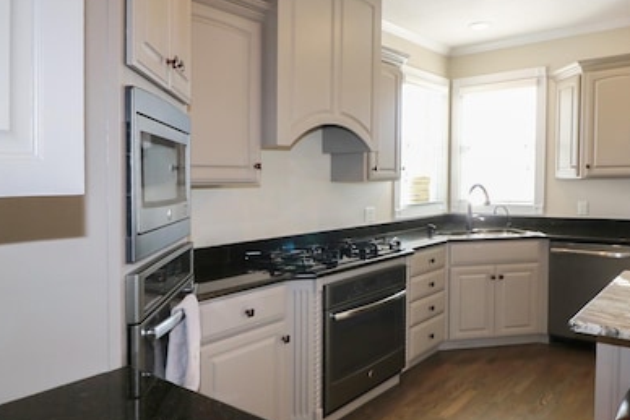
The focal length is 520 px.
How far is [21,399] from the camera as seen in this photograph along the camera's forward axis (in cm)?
116

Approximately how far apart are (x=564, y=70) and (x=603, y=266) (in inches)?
65.8

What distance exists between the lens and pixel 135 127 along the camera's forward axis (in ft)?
4.55

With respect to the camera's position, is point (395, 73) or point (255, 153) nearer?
point (255, 153)

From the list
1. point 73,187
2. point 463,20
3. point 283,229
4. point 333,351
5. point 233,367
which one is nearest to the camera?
point 73,187

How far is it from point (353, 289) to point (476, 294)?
1.50m

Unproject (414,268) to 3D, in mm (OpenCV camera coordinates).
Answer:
(704, 409, 3575)

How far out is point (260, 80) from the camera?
2786 millimetres

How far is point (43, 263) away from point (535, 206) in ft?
13.6

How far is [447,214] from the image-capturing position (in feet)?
16.2

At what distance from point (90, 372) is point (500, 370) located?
2.99 m

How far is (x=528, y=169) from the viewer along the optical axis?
4.55 meters

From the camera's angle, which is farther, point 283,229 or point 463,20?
point 463,20

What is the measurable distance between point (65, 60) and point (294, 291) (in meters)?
1.91

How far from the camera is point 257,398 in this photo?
8.06 feet

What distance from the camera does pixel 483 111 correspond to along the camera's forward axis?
4.81m

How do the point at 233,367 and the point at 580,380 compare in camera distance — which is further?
the point at 580,380

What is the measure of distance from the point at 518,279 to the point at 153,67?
3.34m

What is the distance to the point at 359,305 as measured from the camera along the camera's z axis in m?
2.96

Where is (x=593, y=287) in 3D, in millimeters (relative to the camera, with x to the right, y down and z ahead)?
(2112, 587, 3680)

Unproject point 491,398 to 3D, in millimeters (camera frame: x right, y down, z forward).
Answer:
(1097, 1174, 3073)

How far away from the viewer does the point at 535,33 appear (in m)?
4.38

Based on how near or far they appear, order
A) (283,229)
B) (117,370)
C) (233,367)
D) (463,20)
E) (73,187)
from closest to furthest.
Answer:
1. (73,187)
2. (117,370)
3. (233,367)
4. (283,229)
5. (463,20)
